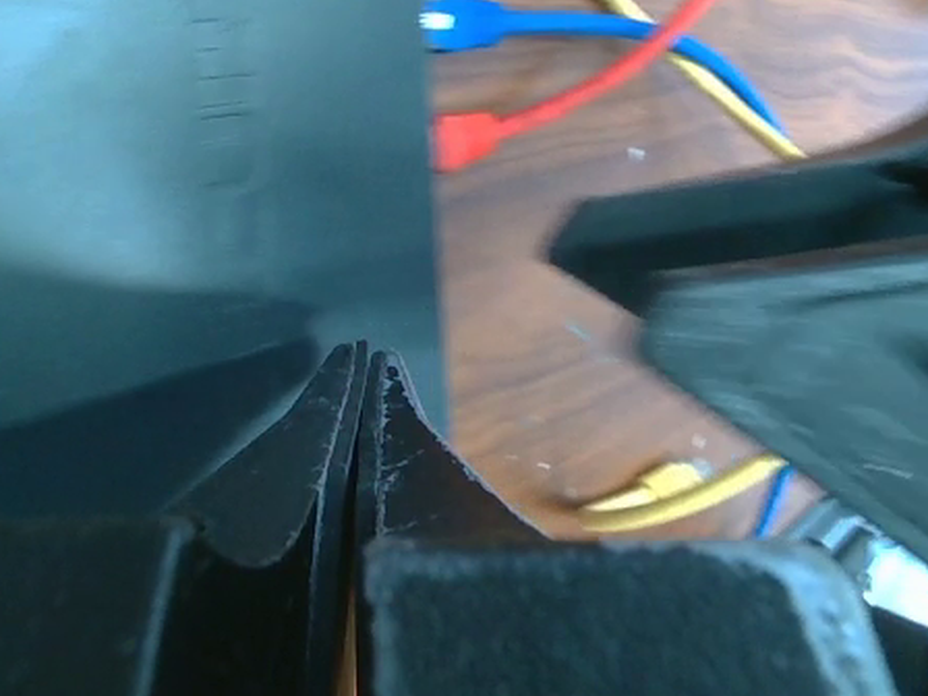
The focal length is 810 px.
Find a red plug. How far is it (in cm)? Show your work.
Position in the image: (467, 137)
Endpoints: (469, 112), (469, 164)
Size in pixels = 164 - 112 = 52 px
Actual size: about 1.2 cm
Distance from the camera = focal length * actual size / size in pixels = 810 * 1.2 / 52 = 18.7 cm
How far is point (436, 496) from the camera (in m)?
0.082
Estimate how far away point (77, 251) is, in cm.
12.0
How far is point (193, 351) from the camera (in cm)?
13.6
